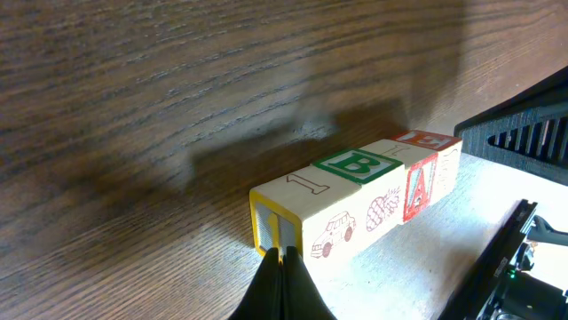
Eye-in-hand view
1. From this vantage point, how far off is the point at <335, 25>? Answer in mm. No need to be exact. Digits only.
116
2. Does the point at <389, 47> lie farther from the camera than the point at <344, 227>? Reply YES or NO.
YES
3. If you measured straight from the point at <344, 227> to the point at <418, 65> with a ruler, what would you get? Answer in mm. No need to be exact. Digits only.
114
